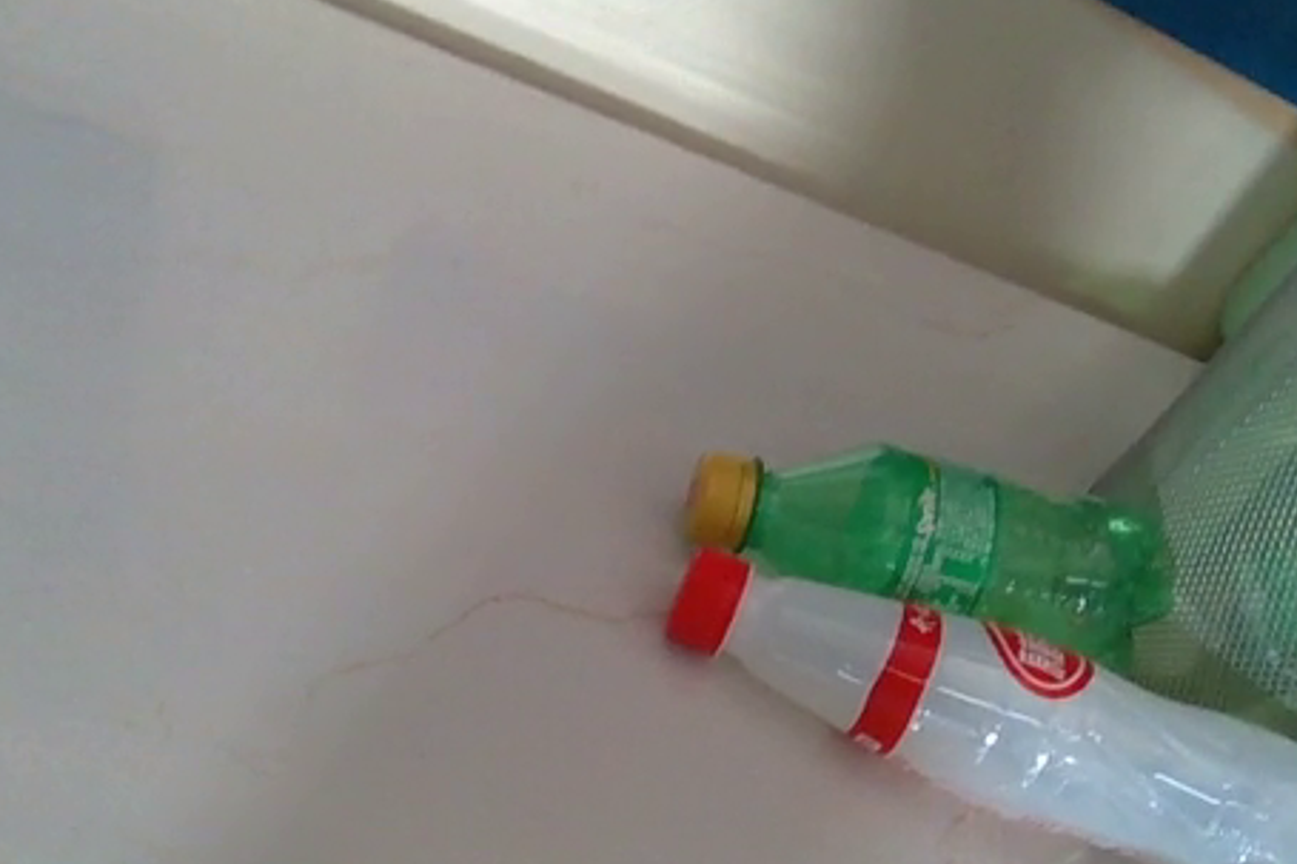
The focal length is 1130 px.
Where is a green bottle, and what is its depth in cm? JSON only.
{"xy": [936, 526], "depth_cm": 34.5}
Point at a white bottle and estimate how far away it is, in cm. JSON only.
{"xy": [1021, 728], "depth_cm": 31.9}
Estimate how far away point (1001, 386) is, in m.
0.523
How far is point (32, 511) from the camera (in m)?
0.281
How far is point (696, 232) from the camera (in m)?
0.493
